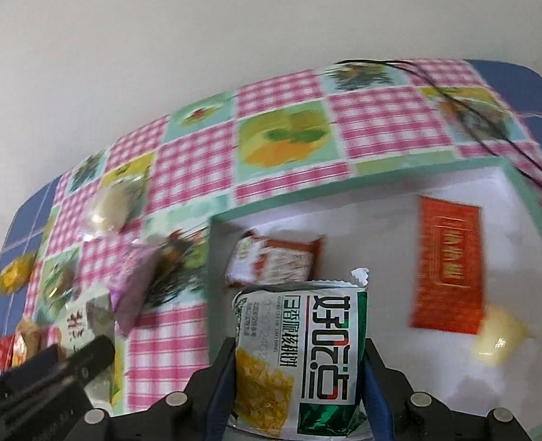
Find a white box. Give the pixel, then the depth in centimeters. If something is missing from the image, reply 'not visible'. (x=376, y=250), 22 cm
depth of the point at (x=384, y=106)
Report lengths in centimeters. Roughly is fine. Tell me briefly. It's about 32 cm away.
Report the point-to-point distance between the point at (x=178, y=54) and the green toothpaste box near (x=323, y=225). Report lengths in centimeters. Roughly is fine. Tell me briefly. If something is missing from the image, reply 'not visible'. not visible
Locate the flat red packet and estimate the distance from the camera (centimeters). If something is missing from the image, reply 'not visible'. (x=449, y=275), 18 cm
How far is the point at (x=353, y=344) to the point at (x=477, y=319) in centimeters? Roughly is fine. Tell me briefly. Estimated: 14 cm.
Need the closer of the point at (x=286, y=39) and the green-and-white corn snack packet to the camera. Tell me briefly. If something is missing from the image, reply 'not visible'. That would be the green-and-white corn snack packet.
